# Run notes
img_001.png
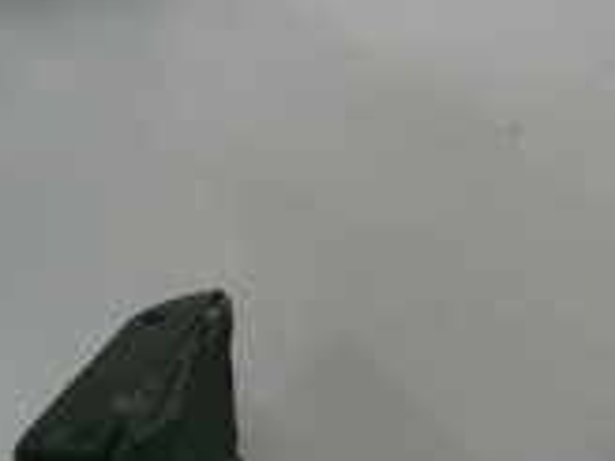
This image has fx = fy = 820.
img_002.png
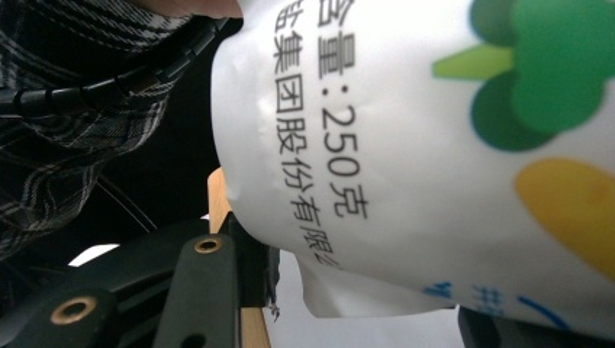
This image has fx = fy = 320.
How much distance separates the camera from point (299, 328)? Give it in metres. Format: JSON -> {"estimate_m": 0.177}
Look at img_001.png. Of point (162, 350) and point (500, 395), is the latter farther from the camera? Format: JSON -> {"estimate": true}
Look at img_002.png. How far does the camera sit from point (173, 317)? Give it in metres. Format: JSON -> {"estimate_m": 0.058}
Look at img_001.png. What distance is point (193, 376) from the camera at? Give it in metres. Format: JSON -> {"estimate_m": 0.079}
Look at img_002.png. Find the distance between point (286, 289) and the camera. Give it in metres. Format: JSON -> {"estimate_m": 0.204}
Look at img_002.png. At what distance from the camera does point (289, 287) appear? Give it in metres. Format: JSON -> {"estimate_m": 0.205}
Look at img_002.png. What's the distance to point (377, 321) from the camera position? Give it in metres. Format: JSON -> {"estimate_m": 0.166}
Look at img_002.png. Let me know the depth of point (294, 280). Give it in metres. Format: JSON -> {"estimate_m": 0.209}
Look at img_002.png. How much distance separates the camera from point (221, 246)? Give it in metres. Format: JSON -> {"estimate_m": 0.077}
